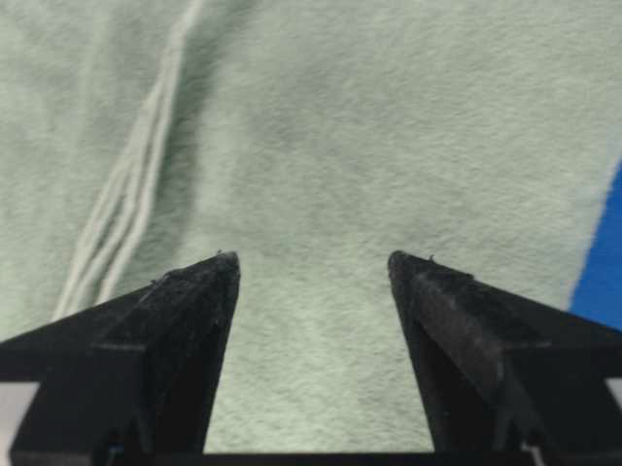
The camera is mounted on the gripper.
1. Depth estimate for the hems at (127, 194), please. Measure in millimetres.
about 236 mm
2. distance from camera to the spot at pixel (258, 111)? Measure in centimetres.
about 23.1 cm
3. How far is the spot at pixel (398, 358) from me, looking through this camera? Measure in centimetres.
about 22.8 cm
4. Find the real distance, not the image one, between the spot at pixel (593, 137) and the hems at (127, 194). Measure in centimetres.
about 16.6 cm
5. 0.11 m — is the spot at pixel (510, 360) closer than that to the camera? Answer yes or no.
yes
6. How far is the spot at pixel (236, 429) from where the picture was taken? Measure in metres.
about 0.241 m
